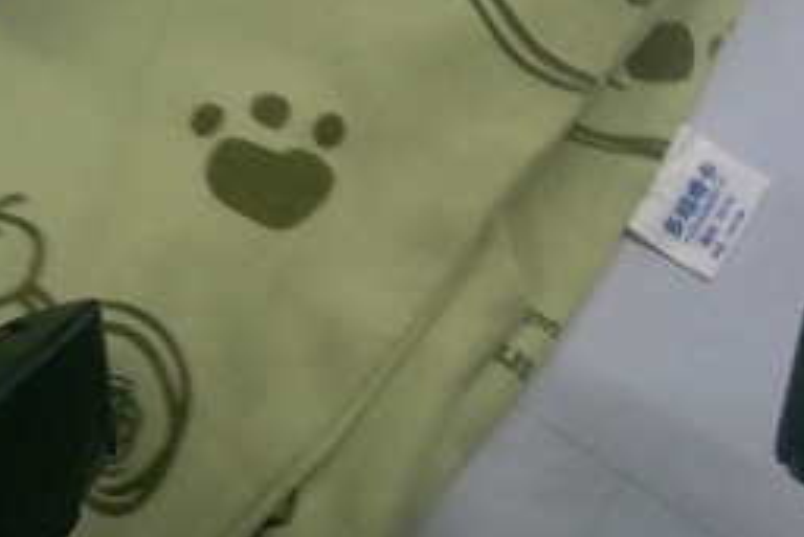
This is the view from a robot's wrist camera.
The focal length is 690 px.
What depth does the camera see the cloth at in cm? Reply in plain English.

Around 11.8 centimetres.

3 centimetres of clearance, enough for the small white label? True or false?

true

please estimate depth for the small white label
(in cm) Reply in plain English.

It's 13.8 centimetres away.

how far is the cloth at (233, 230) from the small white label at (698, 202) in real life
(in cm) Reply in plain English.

9.2 centimetres

